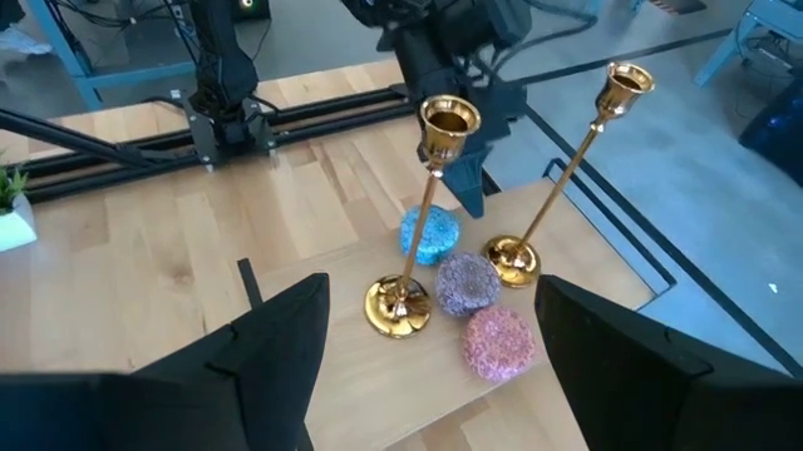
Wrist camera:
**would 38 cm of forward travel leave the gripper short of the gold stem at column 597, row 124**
nope

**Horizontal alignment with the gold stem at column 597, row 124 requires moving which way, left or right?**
right

